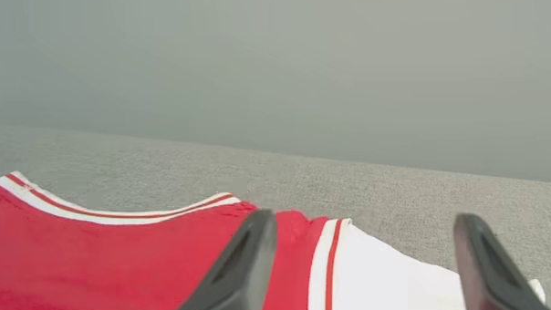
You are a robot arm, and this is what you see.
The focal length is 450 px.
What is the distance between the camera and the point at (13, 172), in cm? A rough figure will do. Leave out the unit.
38
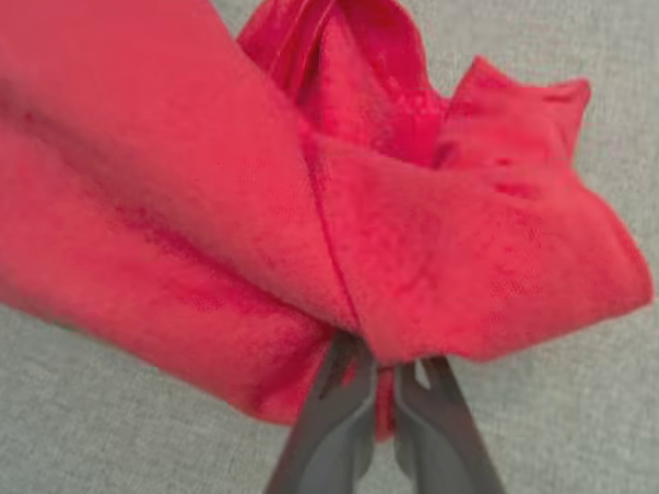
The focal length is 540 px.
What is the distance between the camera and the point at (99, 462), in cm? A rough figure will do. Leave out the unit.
15
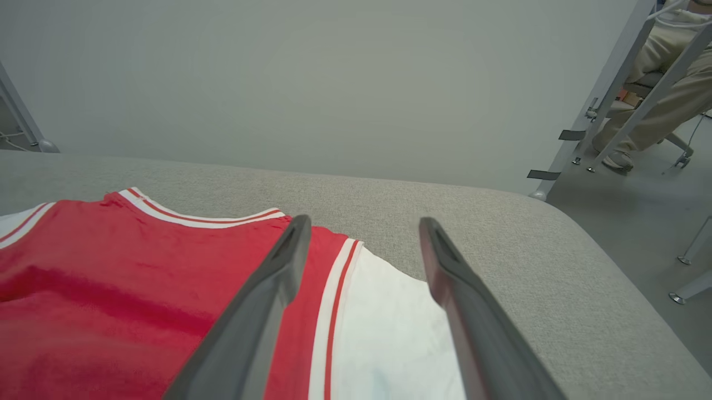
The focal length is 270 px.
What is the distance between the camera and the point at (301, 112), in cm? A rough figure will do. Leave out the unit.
54
